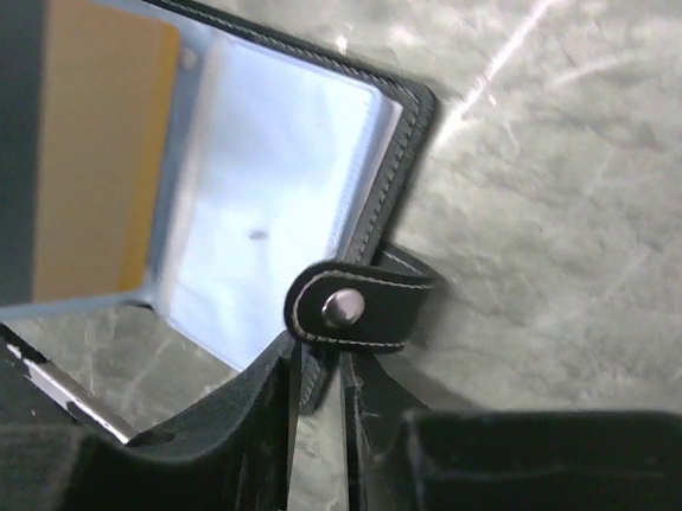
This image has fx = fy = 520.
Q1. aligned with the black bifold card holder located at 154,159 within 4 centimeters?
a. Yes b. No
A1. b. No

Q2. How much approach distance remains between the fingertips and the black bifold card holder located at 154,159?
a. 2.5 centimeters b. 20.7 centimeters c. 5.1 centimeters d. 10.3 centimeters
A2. c. 5.1 centimeters

